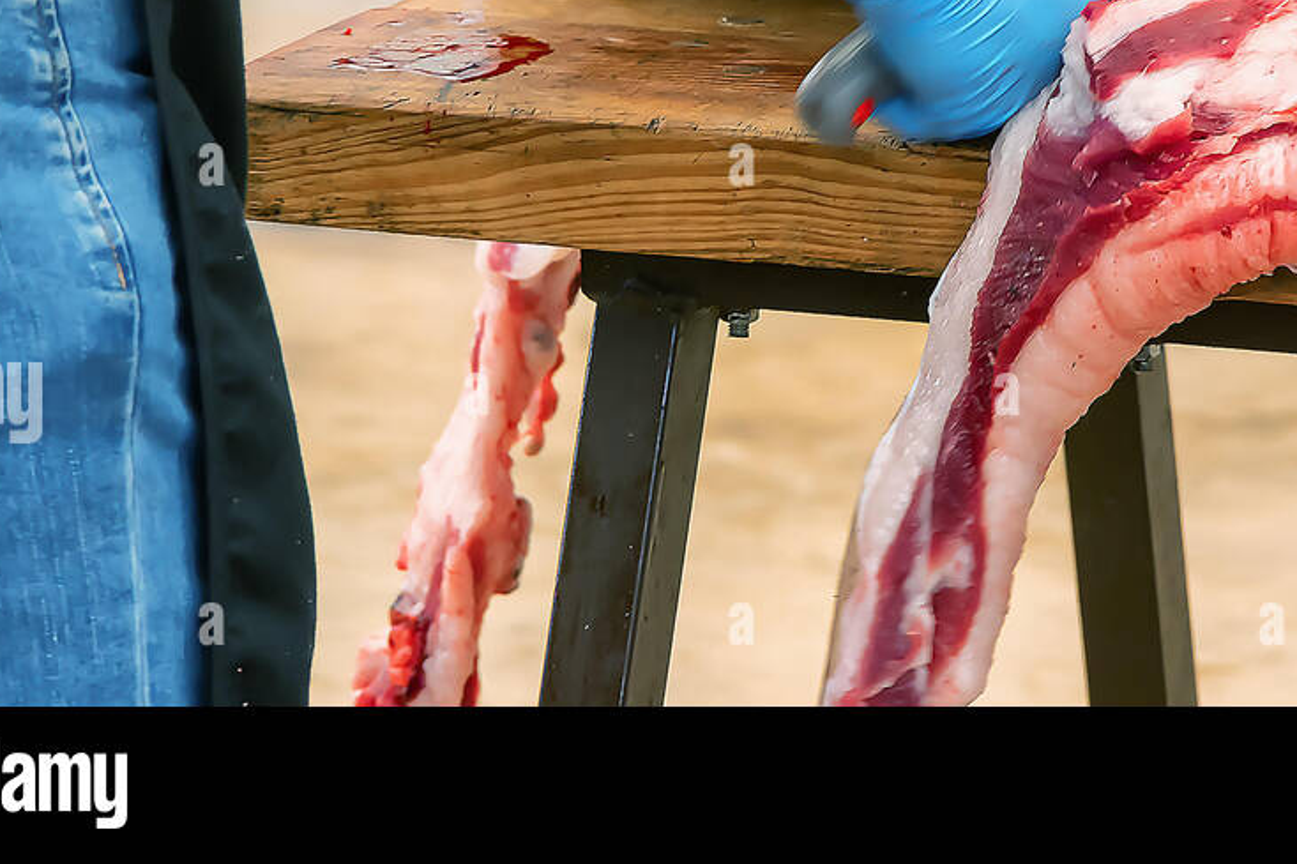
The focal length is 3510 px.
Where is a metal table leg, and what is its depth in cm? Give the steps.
Pixel: (631, 497)
Opposite edges: (603, 704), (654, 290)
Size in pixels = sqrt((654 - 603)^2 + (704 - 290)^2) = 417 px
Physical size ≈ 18.1 cm
Depth = focal length * physical size / size in pixels = 3510 * 18.1 / 417 = 152.4 cm
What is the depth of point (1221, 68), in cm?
138.6
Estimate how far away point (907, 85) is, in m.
1.395
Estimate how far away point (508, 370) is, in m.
1.723
